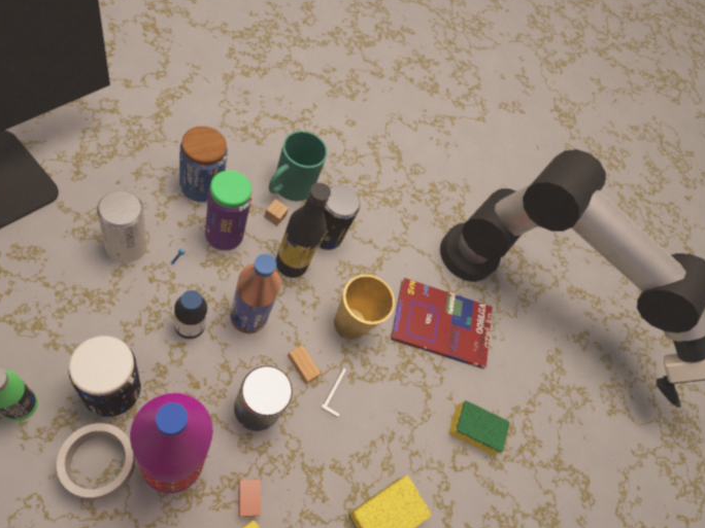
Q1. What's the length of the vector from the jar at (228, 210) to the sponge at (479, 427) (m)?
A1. Approx. 0.537 metres

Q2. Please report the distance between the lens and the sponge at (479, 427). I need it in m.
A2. Approx. 0.923 metres

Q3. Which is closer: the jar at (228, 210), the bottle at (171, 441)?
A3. The bottle

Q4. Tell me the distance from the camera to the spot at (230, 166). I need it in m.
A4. Approx. 1.061 metres

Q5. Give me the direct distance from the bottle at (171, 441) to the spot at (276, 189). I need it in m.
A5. Approx. 0.569 metres

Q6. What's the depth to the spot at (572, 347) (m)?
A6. Approx. 1.091 metres

